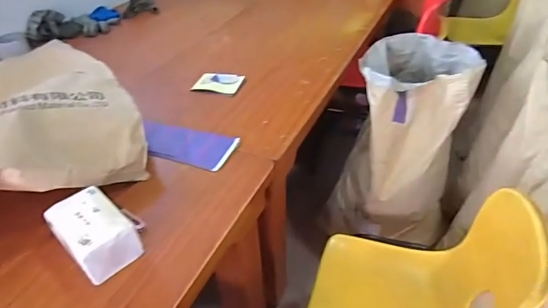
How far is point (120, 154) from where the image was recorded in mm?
747

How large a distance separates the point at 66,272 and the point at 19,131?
0.243 m

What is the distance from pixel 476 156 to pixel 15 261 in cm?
125.6

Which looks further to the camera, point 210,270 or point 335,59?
point 335,59

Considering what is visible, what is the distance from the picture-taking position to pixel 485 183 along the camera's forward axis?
1.076 metres

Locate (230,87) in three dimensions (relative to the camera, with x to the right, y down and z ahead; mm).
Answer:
(-112, -169, 1050)

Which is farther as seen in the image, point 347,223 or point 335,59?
point 347,223

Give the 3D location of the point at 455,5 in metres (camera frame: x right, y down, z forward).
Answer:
(1.067, -0.875, 2.416)

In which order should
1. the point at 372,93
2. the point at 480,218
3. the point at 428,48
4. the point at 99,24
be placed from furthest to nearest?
the point at 99,24, the point at 428,48, the point at 372,93, the point at 480,218

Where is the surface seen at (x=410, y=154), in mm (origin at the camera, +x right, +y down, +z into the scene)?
(357, 2, 1077)

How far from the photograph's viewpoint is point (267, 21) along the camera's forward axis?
56.61 inches

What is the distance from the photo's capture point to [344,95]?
58.16 inches

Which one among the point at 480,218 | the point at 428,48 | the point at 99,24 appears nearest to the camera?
the point at 480,218

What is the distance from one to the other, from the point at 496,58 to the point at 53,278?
1.635 metres

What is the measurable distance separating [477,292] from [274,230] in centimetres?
47.3

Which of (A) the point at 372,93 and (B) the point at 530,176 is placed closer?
(B) the point at 530,176

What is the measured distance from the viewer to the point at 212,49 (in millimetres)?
1252

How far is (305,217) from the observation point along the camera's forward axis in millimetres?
1437

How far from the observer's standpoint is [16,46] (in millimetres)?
1188

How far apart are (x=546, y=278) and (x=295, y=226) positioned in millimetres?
883

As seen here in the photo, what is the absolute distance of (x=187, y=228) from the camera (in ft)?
2.315

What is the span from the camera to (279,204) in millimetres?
1000

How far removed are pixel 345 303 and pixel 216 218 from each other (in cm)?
35.7
